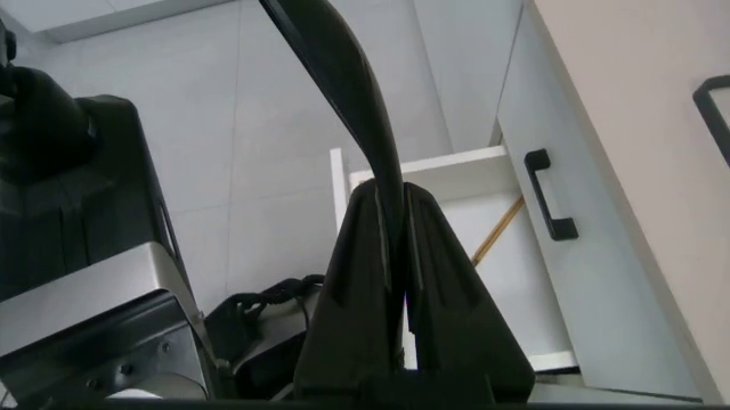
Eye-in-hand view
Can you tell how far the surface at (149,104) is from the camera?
Approximately 1.578 m
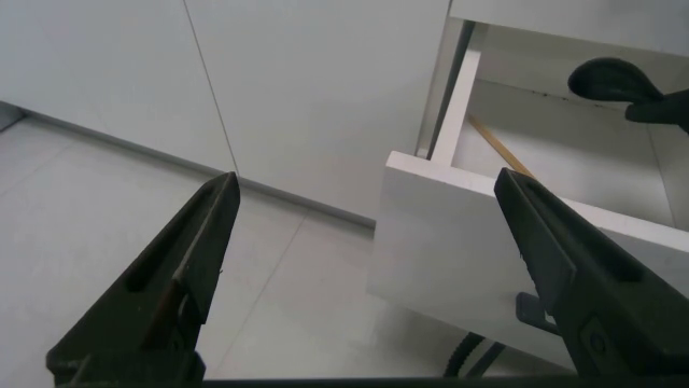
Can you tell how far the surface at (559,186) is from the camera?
Approximately 0.457 m
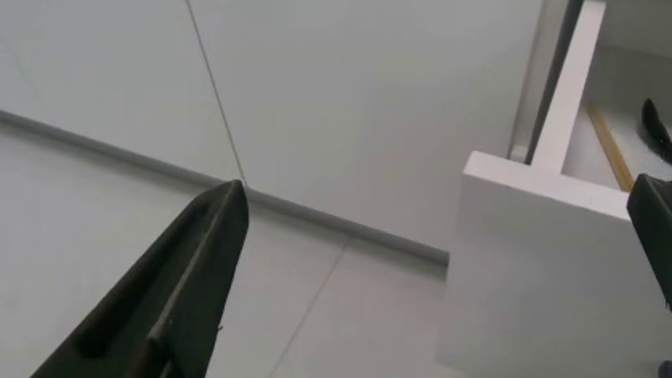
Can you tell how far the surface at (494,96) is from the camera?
Approximately 0.483 m
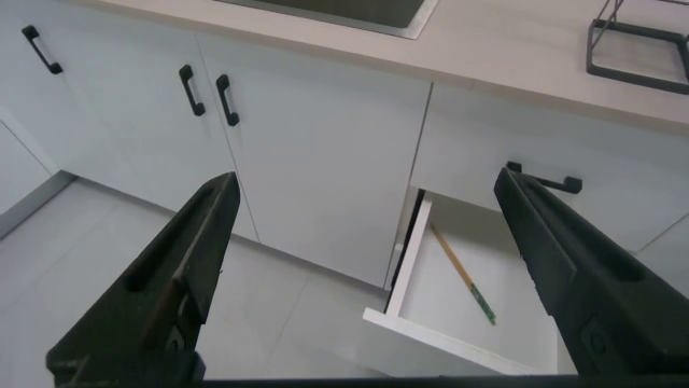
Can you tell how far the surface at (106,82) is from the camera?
Approximately 0.708 m
